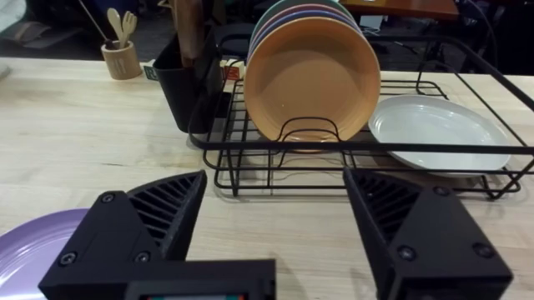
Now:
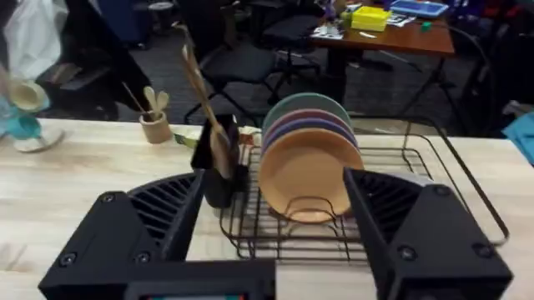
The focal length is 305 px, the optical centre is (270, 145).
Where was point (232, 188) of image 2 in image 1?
[211, 111]
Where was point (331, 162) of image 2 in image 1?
[336, 72]
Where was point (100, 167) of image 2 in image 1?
[50, 100]
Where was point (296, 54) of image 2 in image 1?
hidden
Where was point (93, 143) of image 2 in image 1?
[46, 79]
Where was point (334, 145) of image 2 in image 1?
[340, 44]
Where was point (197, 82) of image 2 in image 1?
out of view
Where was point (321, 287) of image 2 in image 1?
[326, 222]
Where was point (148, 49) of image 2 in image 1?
hidden
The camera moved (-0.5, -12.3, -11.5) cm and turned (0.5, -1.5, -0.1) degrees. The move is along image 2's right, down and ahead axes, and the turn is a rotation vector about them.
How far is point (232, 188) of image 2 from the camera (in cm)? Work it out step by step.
Match in image 1: (211, 111)
Lens distortion: small
With the camera's turn undone = (211, 111) rotated by (-0.5, 1.5, 0.1) degrees = (219, 114)
Disparity in y = 114 - 188 = -74 px
Pixels from centre = 114 - 145 = -31 px
Depth = (focal length * move down - pixels from centre * move ahead) / disparity = (305 * (-12.3) - (-31) * (-11.5)) / (-74) = (-3751.5 - 356.5) / (-74) = -4108 / (-74) = 55.5 cm
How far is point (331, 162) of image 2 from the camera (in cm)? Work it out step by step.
Match in image 1: (336, 72)
Lens distortion: small
With the camera's turn undone = (336, 72) rotated by (-0.5, 1.5, 0.1) degrees = (344, 74)
Disparity in y = 74 - 162 = -88 px
Pixels from centre = 74 - 145 = -71 px
Depth = (focal length * move down - pixels from centre * move ahead) / disparity = (305 * (-12.3) - (-71) * (-11.5)) / (-88) = (-3751.5 - 816.5) / (-88) = -4568 / (-88) = 51.9 cm
